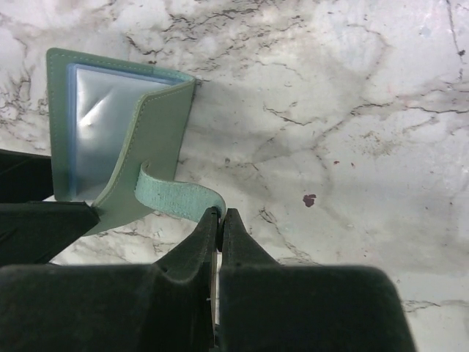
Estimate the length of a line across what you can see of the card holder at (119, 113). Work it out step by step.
Real size ≈ 10.3 cm
Edges: (122, 61), (141, 217)
Size in the image = √((141 - 122)² + (217 - 61)²) = 157 px
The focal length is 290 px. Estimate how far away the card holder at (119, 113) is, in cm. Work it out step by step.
Distance from the camera = focal length · real size / size in the image = 290 · 10.3 / 157 = 19.0 cm
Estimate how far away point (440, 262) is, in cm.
16.2
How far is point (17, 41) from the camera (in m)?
0.25
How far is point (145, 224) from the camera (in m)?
0.26
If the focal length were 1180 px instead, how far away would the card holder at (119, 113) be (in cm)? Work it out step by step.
Distance from the camera = focal length · real size / size in the image = 1180 · 10.3 / 157 = 77.4 cm
